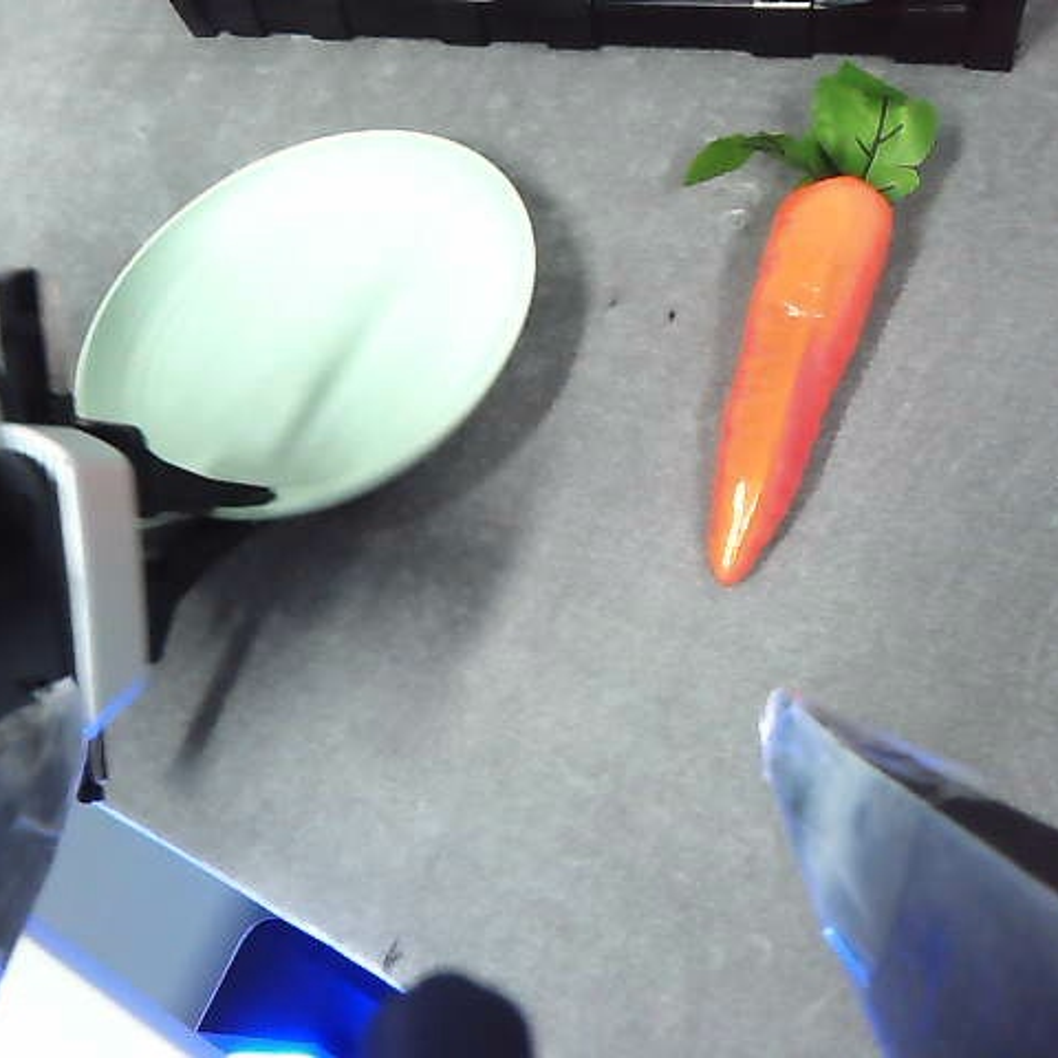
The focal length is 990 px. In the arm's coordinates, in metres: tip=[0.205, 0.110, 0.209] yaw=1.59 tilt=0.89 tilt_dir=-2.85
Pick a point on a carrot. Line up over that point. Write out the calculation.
Carrot: at (794, 364)
Spot straight below the gripper: (628, 900)
Gap right in the image ≈ 0.071 m
Gap up in the image ≈ 0.156 m
Image right, in the arm's axes = (cos(yaw), sin(yaw)) = (cos(1.59), sin(1.59)) = (-0.019, 1.000)
Image up, in the arm's axes = (-sin(yaw), cos(yaw)) = (-1.000, -0.019)
Move = gap right × image right + gap up × image up = 0.071 × (-0.019, 1.000) + 0.156 × (-1.000, -0.019) = (-0.157, 0.068) m
Goal = tip + move = (0.205, 0.110) + (-0.157, 0.068) = (0.048, 0.178) m
Length of the move = √((-0.157)² + 0.068²) = 0.171 m
Lined up already (within 0.02 m)? 0.171 ≥ 0.02, so no
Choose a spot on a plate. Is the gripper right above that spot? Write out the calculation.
Plate: at (329, 298)
Spot straight below the gripper: (628, 900)
Gap right in the image ≈ -0.107 m
Gap up in the image ≈ 0.247 m
Image right, in the arm's axes = (cos(yaw), sin(yaw)) = (cos(1.59), sin(1.59)) = (-0.019, 1.000)
Image up, in the arm's axes = (-sin(yaw), cos(yaw)) = (-1.000, -0.019)
Move = gap right × image right + gap up × image up = -0.107 × (-0.019, 1.000) + 0.247 × (-1.000, -0.019) = (-0.245, -0.112) m
Goal = tip + move = (0.205, 0.110) + (-0.245, -0.112) = (-0.040, -0.002) m
Length of the move = √((-0.245)² + (-0.112)²) = 0.269 m
Lined up (within 0.02 m)? 0.269 ≥ 0.02, so no
